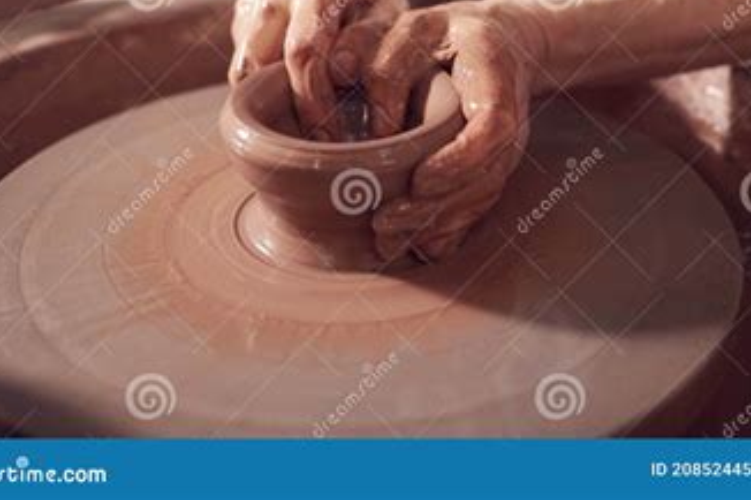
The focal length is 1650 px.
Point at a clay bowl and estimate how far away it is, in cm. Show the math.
Position in the image: (323, 173)
Edge pixels: (240, 210), (459, 130)
Size in pixels = √((459 - 240)² + (210 - 130)²) = 233 px
Physical size ≈ 9.4 cm
Distance = focal length · physical size / size in pixels = 1650 · 9.4 / 233 = 66.6 cm
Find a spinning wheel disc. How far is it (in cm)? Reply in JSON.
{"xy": [325, 344], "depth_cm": 65.8}
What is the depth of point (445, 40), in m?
0.720
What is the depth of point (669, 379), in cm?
64.2
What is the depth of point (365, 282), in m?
0.688
